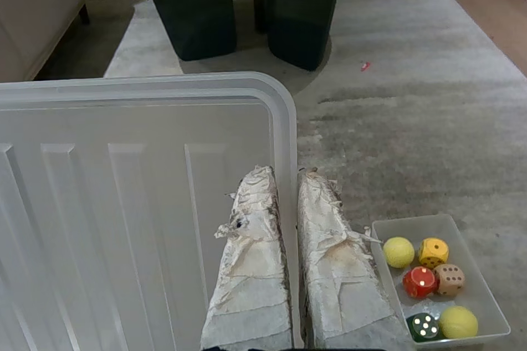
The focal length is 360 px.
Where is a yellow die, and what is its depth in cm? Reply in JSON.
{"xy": [434, 252], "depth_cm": 76.0}
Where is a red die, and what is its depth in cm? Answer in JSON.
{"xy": [419, 280], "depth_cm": 72.4}
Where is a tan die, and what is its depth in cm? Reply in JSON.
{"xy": [448, 279], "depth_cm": 72.5}
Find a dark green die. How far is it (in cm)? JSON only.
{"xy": [424, 326], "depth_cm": 66.7}
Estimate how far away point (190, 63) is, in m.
1.418
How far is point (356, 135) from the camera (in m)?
1.089
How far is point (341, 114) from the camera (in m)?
1.156
